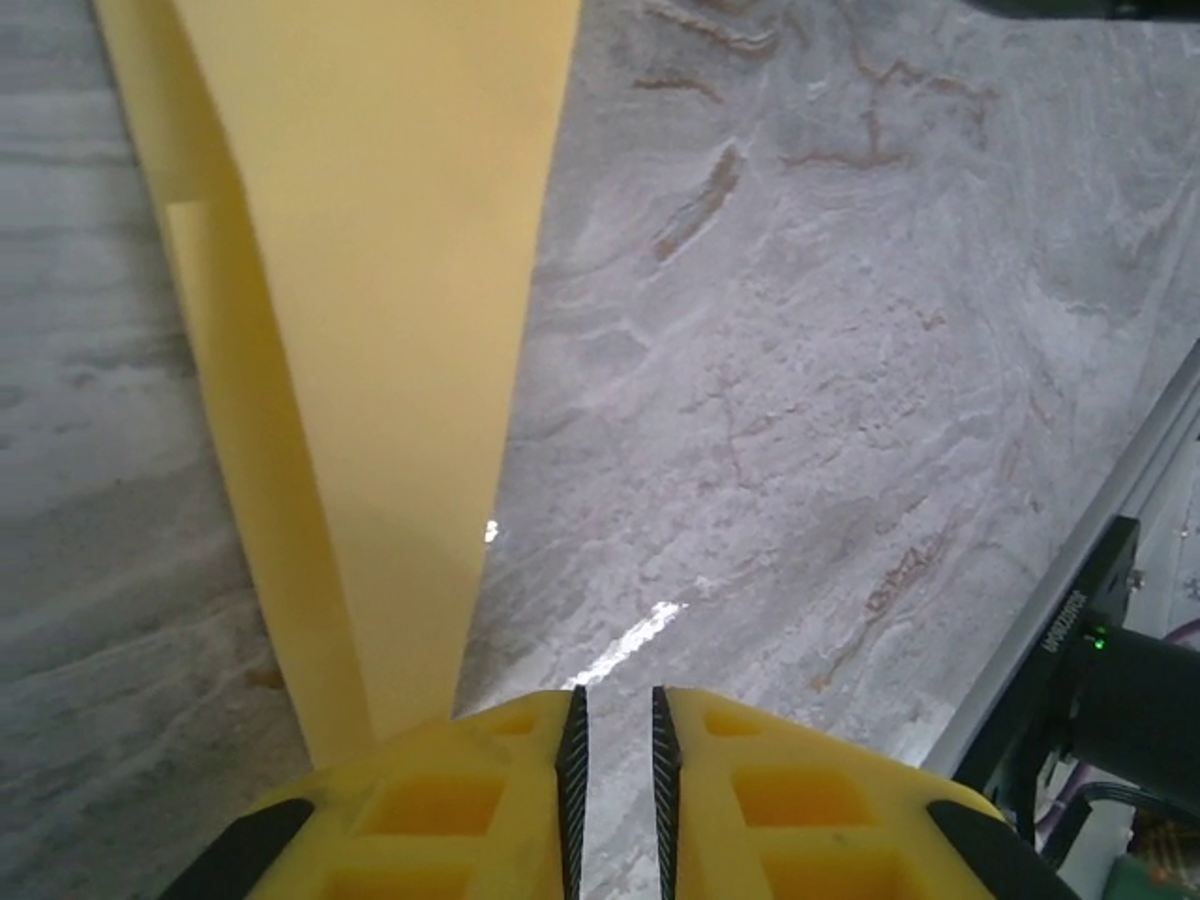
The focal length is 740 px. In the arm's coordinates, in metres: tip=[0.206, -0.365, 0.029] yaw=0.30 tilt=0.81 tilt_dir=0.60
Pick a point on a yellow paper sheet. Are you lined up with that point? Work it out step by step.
Yellow paper sheet: at (364, 214)
Spot straight below the gripper: (531, 675)
Gap right in the image ≈ -0.023 m
Gap up in the image ≈ 0.061 m
Image right, in the arm's axes = (cos(yaw), sin(yaw)) = (cos(0.30), sin(0.30)) = (0.955, 0.296)
Image up, in the arm's axes = (-sin(yaw), cos(yaw)) = (-0.296, 0.955)
Move = gap right · image right + gap up · image up = -0.023 · (0.955, 0.296) + 0.061 · (-0.296, 0.955) = (-0.040, 0.051) m
New position = tip + move = (0.206, -0.365) + (-0.040, 0.051) = (0.166, -0.314) m
Length of the move = √((-0.040)² + 0.051²) = 0.065 m
Lined up (within 0.02 m)? 0.065 ≥ 0.02, so no
